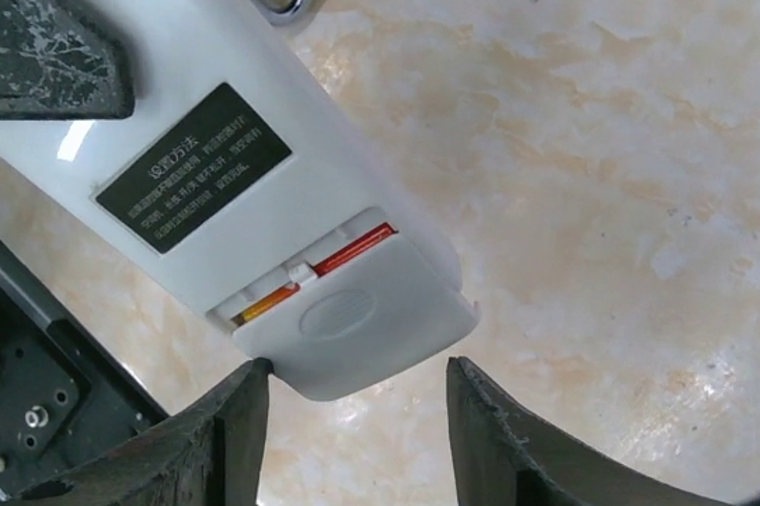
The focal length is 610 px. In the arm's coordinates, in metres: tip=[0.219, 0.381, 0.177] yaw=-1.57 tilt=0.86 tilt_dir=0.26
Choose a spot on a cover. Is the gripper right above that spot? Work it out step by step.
Cover: pixel (372, 314)
Spot straight below the gripper: (355, 366)
Error right in the image ≈ 0.008 m
Error up in the image ≈ 0.015 m
Image right, in the arm's axes = (cos(yaw), sin(yaw)) = (cos(-1.57), sin(-1.57)) = (0.001, -1.000)
Image up, in the arm's axes = (-sin(yaw), cos(yaw)) = (1.000, 0.001)
Move = error right × image right + error up × image up = 0.008 × (0.001, -1.000) + 0.015 × (1.000, 0.001) = (0.015, -0.008) m
Goal = tip + move = (0.219, 0.381) + (0.015, -0.008) = (0.234, 0.373) m
Length of the move = √(0.015² + (-0.008)²) = 0.017 m
Lined up (within 0.02 m)? 0.017 < 0.02, so yes
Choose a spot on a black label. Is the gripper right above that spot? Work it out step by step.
Black label: pixel (195, 166)
Spot straight below the gripper: (355, 366)
Error right in the image ≈ -0.017 m
Error up in the image ≈ 0.043 m
Image right, in the arm's axes = (cos(yaw), sin(yaw)) = (cos(-1.57), sin(-1.57)) = (0.001, -1.000)
Image up, in the arm's axes = (-sin(yaw), cos(yaw)) = (1.000, 0.001)
Move = error right × image right + error up × image up = -0.017 × (0.001, -1.000) + 0.043 × (1.000, 0.001) = (0.043, 0.017) m
Goal = tip + move = (0.219, 0.381) + (0.043, 0.017) = (0.262, 0.398) m
Length of the move = √(0.043² + 0.017²) = 0.046 m
Lined up (within 0.02 m)? 0.046 ≥ 0.02, so no
